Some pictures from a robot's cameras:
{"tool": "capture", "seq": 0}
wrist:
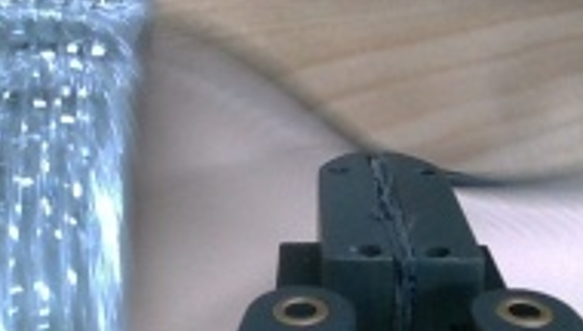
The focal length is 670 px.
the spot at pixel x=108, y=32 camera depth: 0.15 m
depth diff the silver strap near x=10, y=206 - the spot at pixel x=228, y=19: -0.06 m
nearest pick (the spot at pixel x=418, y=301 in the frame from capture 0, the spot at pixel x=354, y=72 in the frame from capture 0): The spot at pixel x=418, y=301 in the frame from capture 0
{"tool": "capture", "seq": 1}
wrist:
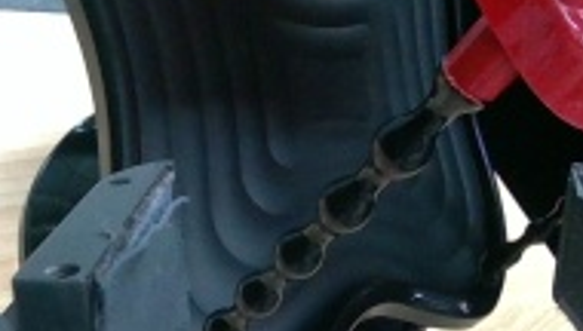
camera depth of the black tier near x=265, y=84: 0.35 m
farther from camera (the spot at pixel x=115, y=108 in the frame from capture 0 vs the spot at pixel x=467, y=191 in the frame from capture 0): The spot at pixel x=467, y=191 in the frame from capture 0
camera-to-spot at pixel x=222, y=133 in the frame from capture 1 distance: 0.33 m
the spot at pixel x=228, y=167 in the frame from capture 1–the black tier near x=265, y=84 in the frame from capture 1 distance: 0.05 m
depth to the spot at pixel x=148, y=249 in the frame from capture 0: 0.13 m
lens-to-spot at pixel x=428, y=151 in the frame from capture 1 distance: 0.18 m
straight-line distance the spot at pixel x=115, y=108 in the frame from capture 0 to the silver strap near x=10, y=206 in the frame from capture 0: 0.03 m
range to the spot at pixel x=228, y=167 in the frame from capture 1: 0.32 m
